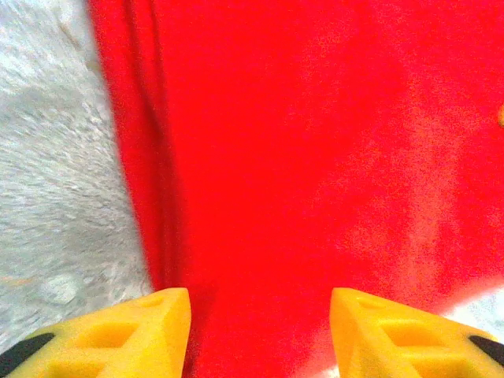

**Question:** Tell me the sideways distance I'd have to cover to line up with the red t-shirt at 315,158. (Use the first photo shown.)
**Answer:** 28 mm to the right

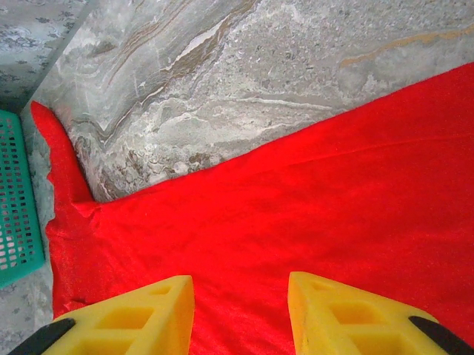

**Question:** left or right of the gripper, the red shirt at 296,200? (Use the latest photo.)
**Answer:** right

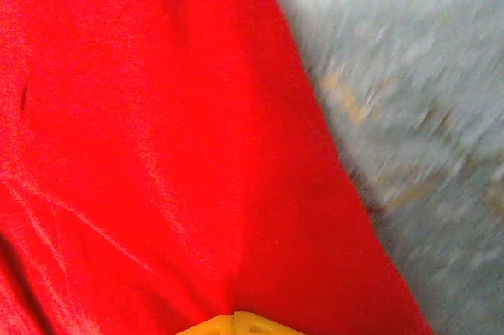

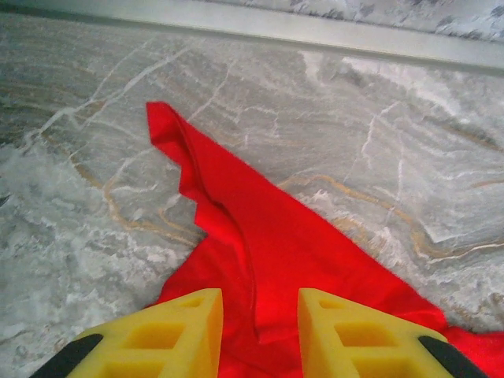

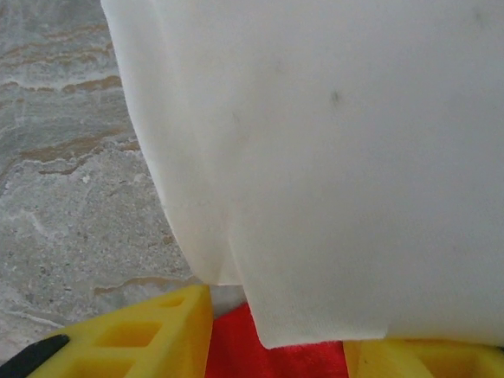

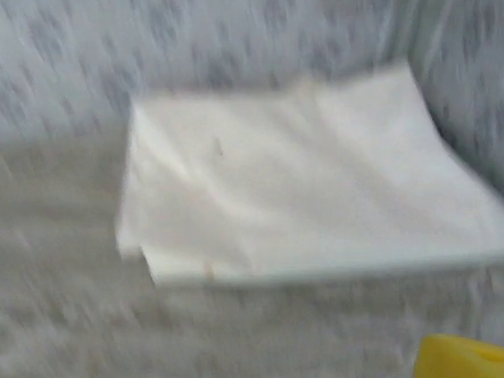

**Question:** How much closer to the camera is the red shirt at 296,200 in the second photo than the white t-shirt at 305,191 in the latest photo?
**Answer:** 197 mm

